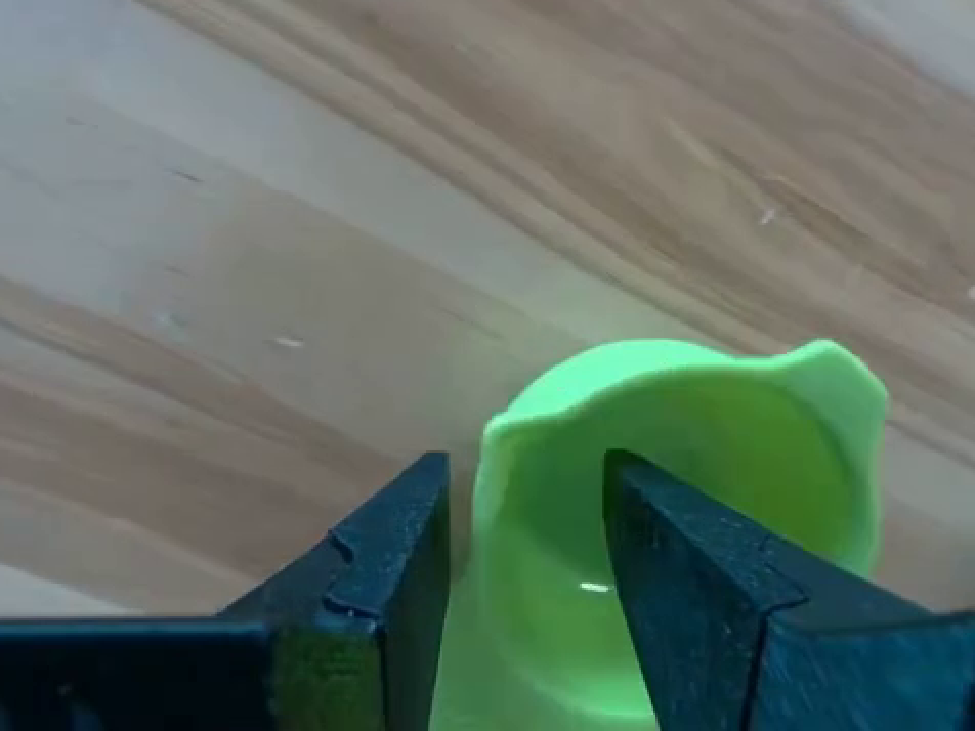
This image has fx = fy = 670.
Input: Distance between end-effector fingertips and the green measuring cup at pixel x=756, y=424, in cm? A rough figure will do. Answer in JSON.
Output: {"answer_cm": 4}
